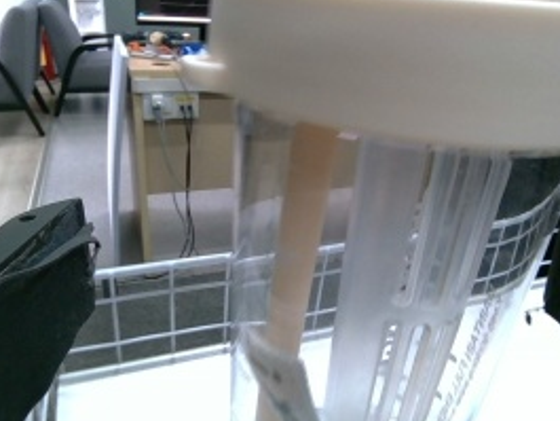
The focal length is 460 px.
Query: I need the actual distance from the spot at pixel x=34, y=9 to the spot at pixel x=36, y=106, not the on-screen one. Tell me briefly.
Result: Best guess: 2.4 feet.
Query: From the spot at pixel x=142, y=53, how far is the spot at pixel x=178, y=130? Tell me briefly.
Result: 1.0 feet
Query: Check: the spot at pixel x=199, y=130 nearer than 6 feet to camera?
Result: Yes.
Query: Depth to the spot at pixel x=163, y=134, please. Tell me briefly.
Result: Close to 4.8 feet.
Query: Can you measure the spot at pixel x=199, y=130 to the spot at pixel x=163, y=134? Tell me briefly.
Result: ~0.4 feet
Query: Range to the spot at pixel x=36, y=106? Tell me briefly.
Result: 11.0 feet, roughly.
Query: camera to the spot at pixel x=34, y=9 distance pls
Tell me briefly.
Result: Estimated at 9.4 feet.
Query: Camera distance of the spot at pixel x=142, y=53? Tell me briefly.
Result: Roughly 5.0 feet from the viewpoint.
